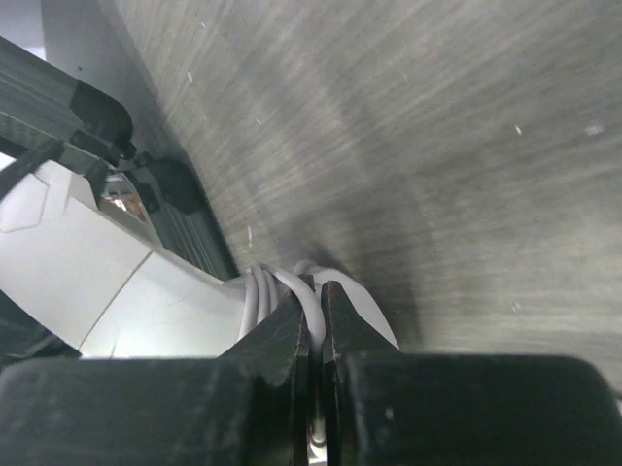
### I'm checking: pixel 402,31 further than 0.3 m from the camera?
no

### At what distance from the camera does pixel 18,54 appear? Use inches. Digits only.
11.2

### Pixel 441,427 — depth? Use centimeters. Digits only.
3.0

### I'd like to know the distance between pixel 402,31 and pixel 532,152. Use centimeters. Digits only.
6.1

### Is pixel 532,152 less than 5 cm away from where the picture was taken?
no

